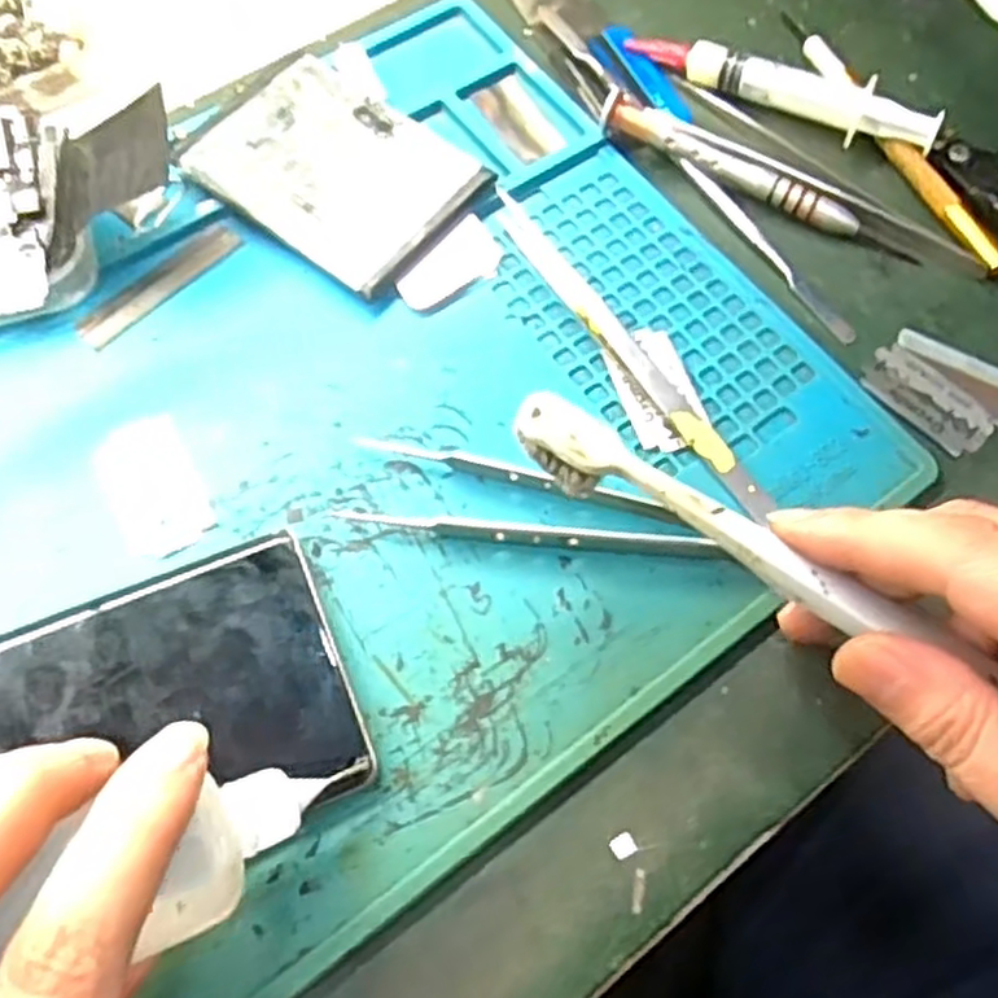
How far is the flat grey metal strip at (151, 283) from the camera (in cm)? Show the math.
Edge pixels: (83, 340), (234, 229)
Actual size across the view: about 5.9 cm
Size in the image = sqrt((234 - 83)^2 + (340 - 229)^2) = 187 px
Focal length: about 910 px
Depth = focal length * actual size / size in the image = 910 * 5.9 / 187 = 28.7 cm
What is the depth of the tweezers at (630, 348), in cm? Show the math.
Edge pixels: (496, 191), (772, 512)
Actual size across the view: about 13.0 cm
Size in the image = sqrt((772 - 496)^2 + (512 - 191)^2) = 423 px
Depth = focal length * actual size / size in the image = 910 * 13.0 / 423 = 28.0 cm
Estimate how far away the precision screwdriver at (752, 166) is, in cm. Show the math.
Edge pixels: (600, 107), (920, 259)
Actual size across the view: about 11.9 cm
Size in the image = sqrt((920 - 600)^2 + (259 - 107)^2) = 354 px
Depth = focal length * actual size / size in the image = 910 * 11.9 / 354 = 30.6 cm
